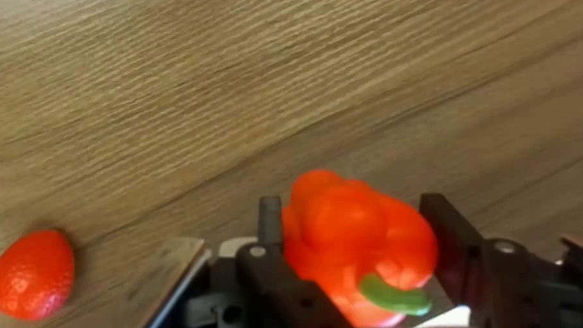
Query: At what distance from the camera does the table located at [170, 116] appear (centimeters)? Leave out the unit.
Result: 26.8
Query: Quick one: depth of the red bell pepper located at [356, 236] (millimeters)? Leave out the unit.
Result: 143
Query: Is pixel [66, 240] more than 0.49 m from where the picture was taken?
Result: No
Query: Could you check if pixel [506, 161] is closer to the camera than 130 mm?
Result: No
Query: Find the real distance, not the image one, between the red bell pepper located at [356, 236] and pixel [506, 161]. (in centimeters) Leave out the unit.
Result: 21.5
